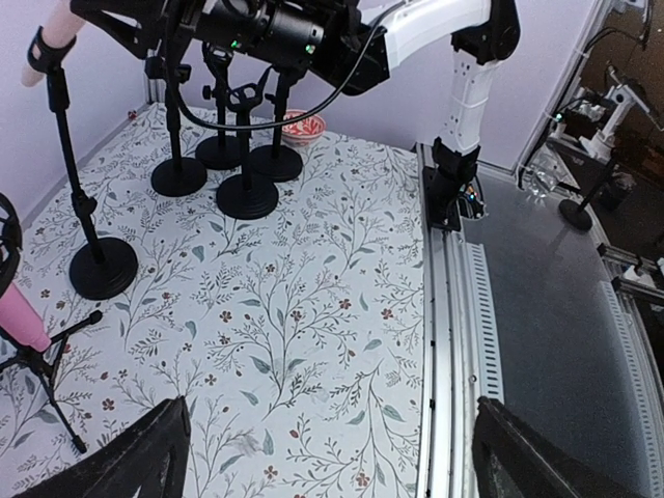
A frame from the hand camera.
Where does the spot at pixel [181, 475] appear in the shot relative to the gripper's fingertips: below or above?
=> below
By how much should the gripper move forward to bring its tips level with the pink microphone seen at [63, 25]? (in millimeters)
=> 196 mm
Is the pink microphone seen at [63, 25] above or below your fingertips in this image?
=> above
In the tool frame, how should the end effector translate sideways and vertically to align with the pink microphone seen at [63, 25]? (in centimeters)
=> 22.4 cm to the left and 16.8 cm up
